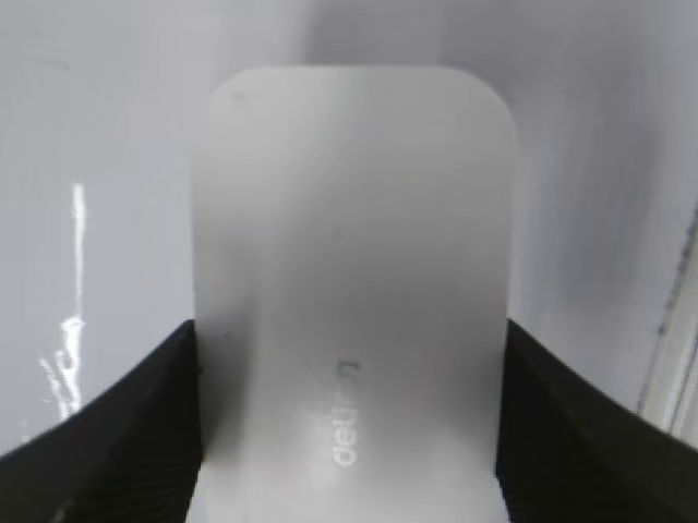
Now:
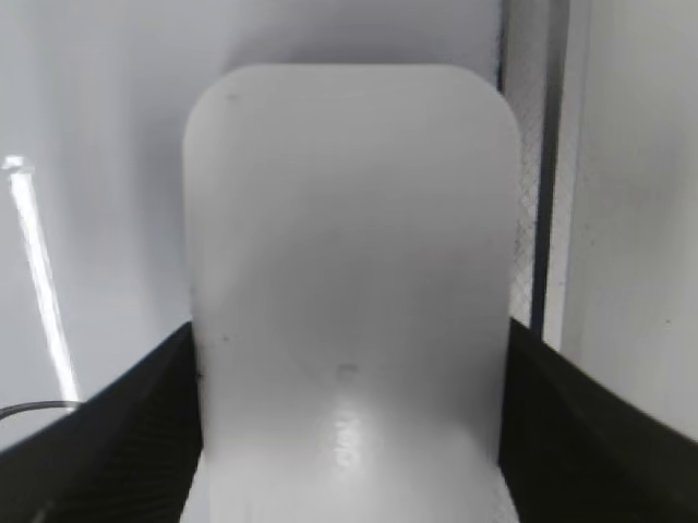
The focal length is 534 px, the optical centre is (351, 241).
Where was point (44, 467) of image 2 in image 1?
on the gripper
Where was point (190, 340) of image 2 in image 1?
on the gripper
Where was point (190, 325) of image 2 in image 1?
on the gripper
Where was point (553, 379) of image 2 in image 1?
on the gripper
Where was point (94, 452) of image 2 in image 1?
on the gripper
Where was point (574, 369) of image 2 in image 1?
on the gripper
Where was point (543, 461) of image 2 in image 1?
on the gripper
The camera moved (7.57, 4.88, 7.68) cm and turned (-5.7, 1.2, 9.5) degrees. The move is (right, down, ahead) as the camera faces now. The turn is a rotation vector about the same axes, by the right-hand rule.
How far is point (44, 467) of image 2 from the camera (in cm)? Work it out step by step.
Match in image 1: it moves with the camera, so can't triangulate
Depth ≈ 6.7 cm
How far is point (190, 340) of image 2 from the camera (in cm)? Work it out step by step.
Match in image 1: it moves with the camera, so can't triangulate
Depth ≈ 10.5 cm
